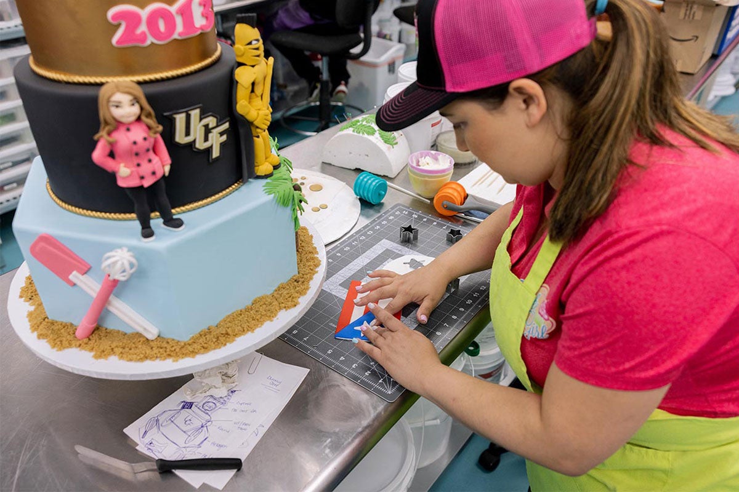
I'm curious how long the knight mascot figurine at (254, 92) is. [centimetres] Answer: approximately 23cm
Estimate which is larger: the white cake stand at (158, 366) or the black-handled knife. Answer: the white cake stand
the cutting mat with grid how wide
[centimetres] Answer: approximately 27cm
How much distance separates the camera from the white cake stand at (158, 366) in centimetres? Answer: approximately 104cm
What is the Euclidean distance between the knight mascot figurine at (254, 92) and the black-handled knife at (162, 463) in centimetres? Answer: approximately 54cm
